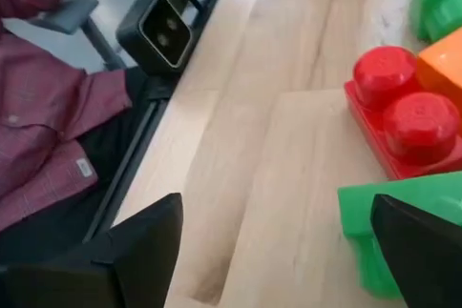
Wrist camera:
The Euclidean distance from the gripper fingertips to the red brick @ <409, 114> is 6 centimeters.
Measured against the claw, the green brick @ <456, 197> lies right.
